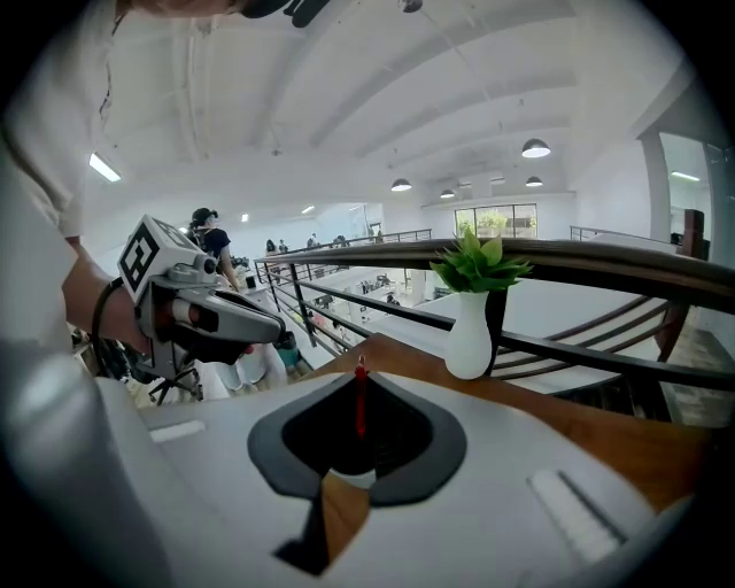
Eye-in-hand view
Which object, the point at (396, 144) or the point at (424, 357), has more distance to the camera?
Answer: the point at (396, 144)
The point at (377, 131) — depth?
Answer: 11.7 ft
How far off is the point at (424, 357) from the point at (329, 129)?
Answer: 16.6 ft
